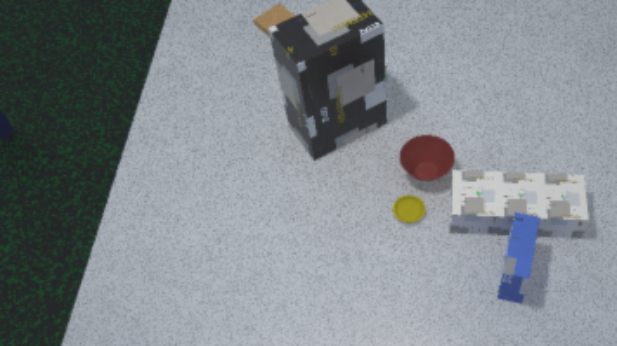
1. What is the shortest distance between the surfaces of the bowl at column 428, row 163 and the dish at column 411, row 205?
1.0 inches
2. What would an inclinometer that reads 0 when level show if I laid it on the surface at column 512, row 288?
90 deg
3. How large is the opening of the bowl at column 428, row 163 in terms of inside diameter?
3.4 inches
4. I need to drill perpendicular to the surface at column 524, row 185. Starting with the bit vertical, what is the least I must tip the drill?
0 deg
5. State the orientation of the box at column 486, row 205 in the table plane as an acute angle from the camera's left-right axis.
7 deg
